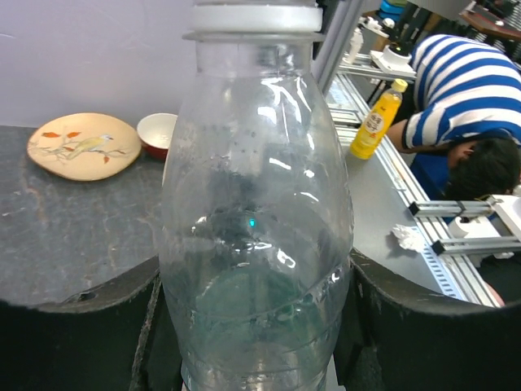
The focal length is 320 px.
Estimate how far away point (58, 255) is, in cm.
50.1
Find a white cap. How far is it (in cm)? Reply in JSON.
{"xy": [264, 19], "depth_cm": 6.7}
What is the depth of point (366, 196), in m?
0.785
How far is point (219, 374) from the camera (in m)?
0.084
